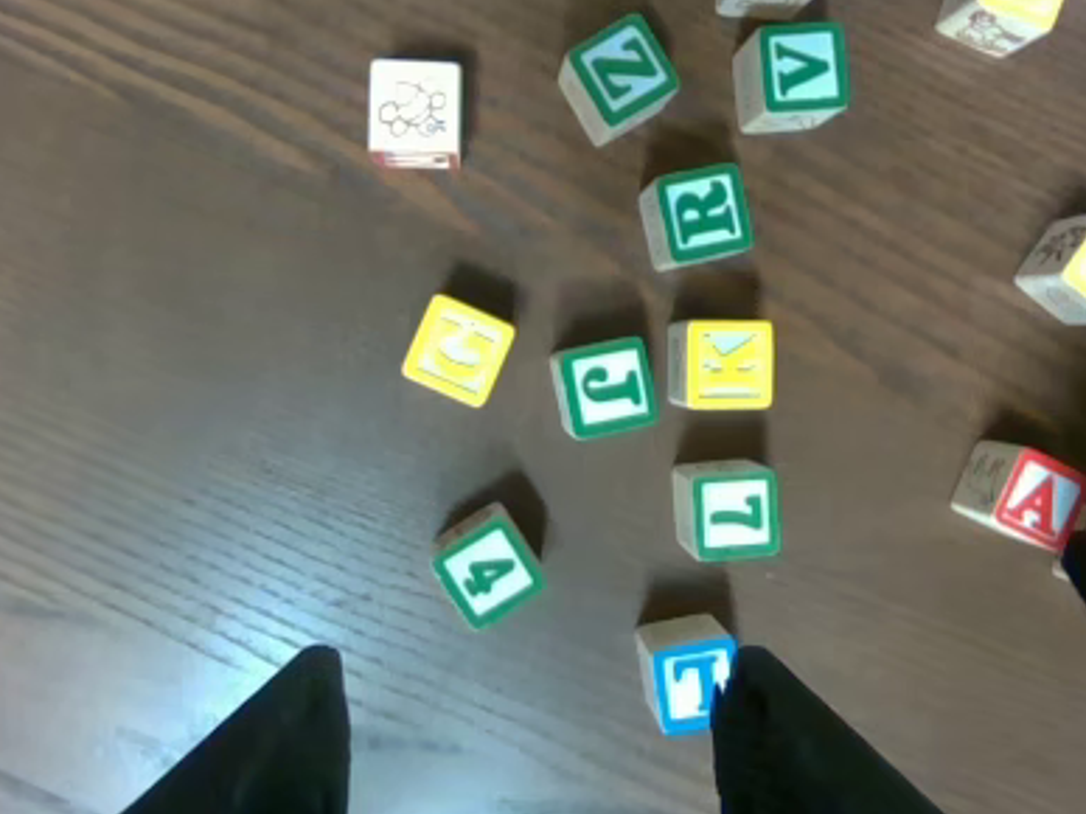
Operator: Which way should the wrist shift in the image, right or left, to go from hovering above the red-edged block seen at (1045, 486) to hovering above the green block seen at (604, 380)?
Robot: Left.
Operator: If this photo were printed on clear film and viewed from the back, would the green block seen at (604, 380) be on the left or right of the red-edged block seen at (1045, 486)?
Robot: Right.
